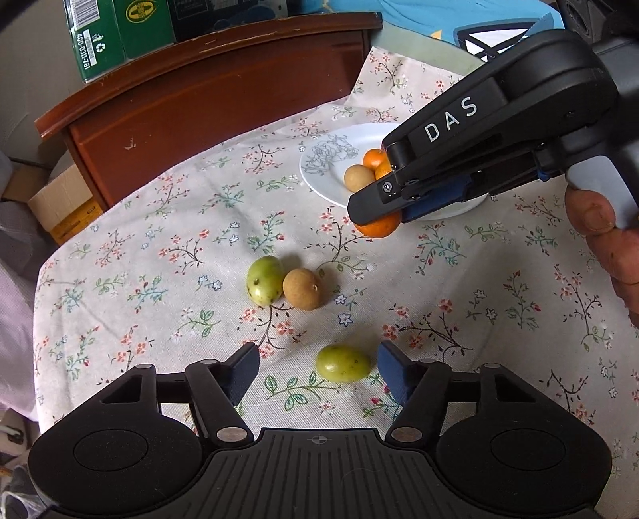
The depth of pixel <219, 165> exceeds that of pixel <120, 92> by 106 mm.
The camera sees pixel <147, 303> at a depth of 222 mm.
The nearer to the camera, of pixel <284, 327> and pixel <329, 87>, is pixel <284, 327>.
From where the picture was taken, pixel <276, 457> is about 53 mm away.
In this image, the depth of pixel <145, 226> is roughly 287 mm.
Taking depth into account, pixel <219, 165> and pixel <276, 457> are 344 mm apart.
